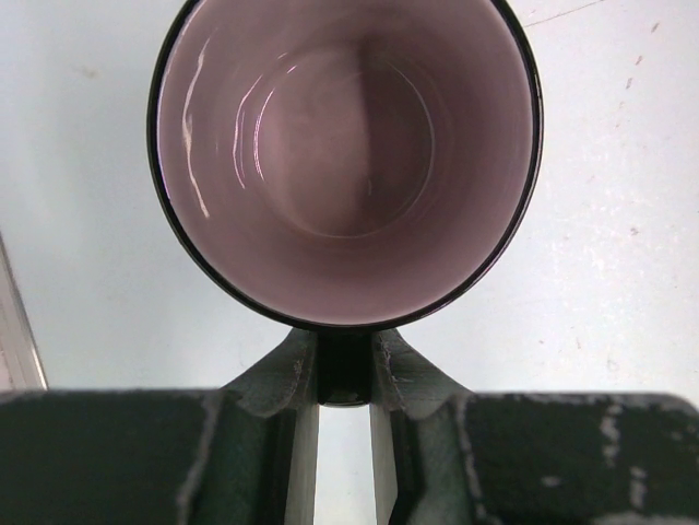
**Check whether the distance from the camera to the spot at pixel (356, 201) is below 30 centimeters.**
yes

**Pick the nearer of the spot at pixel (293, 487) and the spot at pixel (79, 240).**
The spot at pixel (293, 487) is the nearer one.

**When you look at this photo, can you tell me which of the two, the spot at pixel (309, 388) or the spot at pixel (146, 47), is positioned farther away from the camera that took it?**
It would be the spot at pixel (146, 47).

